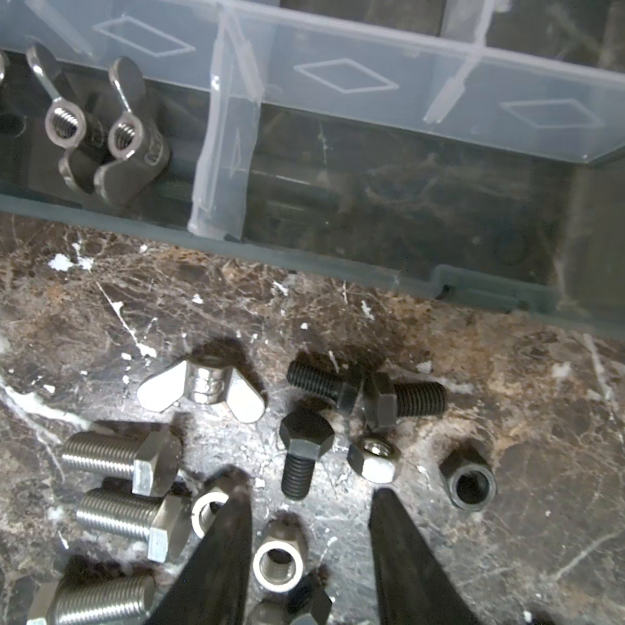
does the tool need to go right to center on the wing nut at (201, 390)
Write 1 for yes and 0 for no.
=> 0
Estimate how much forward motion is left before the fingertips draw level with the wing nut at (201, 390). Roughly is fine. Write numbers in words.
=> Six centimetres.
